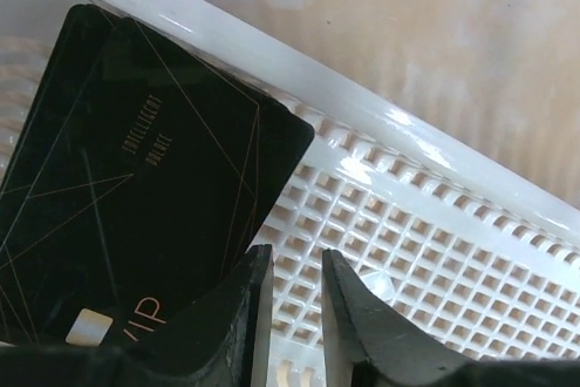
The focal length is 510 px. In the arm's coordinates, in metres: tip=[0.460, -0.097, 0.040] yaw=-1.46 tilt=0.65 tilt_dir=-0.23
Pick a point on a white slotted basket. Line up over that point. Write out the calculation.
White slotted basket: at (513, 278)
Going straight down, the gripper lands at: (282, 246)
Error right in the picture ≈ 0.090 m
Error up in the picture ≈ -0.022 m
Picture right, in the arm's axes = (cos(yaw), sin(yaw)) = (cos(-1.46), sin(-1.46)) = (0.111, -0.994)
Picture up, in the arm's axes = (-sin(yaw), cos(yaw)) = (0.994, 0.111)
Move = error right · picture right + error up · picture up = 0.090 · (0.111, -0.994) + (-0.022) · (0.994, 0.111) = (-0.012, -0.092) m
Goal = tip + move = (0.460, -0.097) + (-0.012, -0.092) = (0.448, -0.189) m
Length of the move = √((-0.012)² + (-0.092)²) = 0.093 m
Lined up before the move (within 0.02 m)? 0.093 ≥ 0.02, so no
